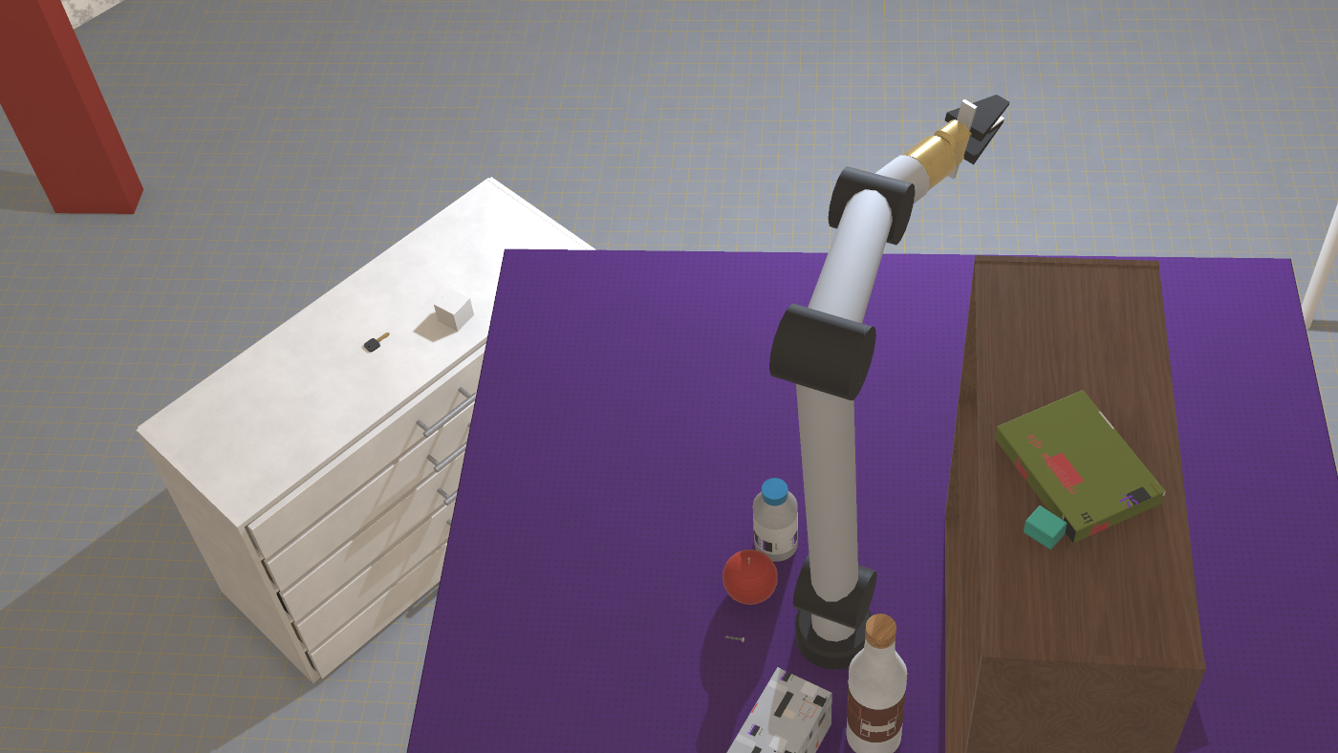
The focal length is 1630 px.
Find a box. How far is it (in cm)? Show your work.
Location: (1079, 465)
Edge pixels: (1038, 409), (1122, 521)
Size in pixels = sqrt((1122 - 1038)**2 + (521 - 409)**2) = 140 px
True size ~ 12.8 cm
Depth = focal length * true size / size in pixels = 1630 * 12.8 / 140 = 149.0 cm
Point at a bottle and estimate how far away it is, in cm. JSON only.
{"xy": [775, 521], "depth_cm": 188.0}
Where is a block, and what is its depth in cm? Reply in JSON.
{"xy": [1045, 527], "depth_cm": 138.4}
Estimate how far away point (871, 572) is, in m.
1.771
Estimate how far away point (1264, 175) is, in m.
3.446
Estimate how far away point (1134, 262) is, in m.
1.591
